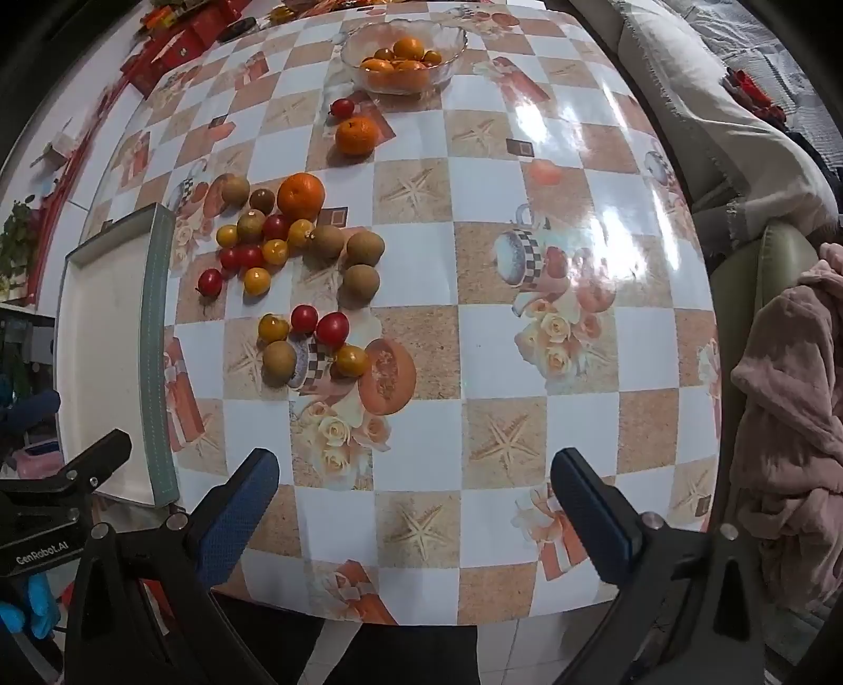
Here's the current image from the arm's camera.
1. To grasp the red tomato at [332, 329], what opening width is needed, in m? Return JSON.
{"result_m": 0.022}
2. Please tell me the depth of the red tomato at [332, 329] as seen from the camera. Give it in m. Return JSON.
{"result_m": 0.213}
